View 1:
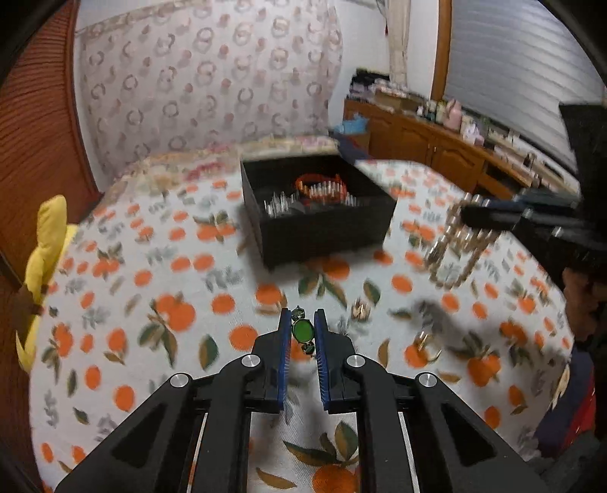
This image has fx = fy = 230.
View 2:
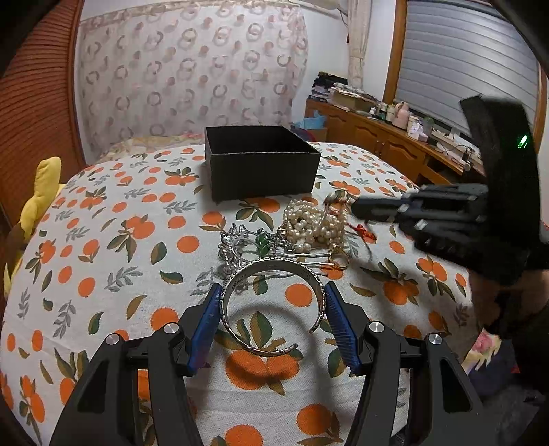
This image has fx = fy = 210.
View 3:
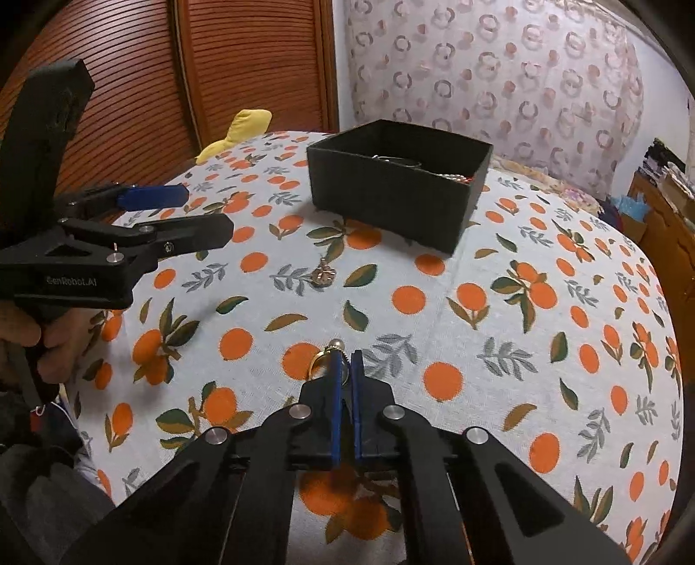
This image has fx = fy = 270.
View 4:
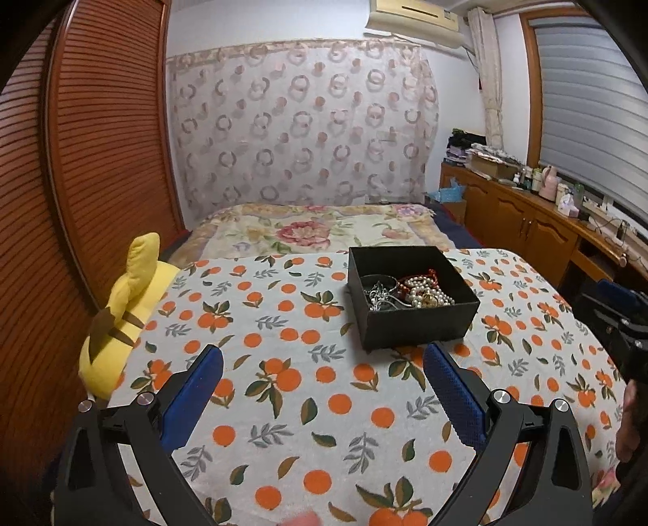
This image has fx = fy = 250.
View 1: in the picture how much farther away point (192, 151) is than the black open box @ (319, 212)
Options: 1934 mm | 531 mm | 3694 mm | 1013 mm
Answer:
1013 mm
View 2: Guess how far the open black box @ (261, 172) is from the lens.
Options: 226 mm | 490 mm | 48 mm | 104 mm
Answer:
226 mm
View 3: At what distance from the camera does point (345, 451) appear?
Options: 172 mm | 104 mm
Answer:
104 mm
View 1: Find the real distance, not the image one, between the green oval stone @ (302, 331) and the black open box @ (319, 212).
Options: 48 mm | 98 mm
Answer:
98 mm
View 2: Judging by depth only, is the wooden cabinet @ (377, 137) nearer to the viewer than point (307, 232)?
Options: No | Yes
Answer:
No
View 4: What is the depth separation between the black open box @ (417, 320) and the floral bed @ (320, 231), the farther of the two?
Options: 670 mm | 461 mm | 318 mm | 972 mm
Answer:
972 mm
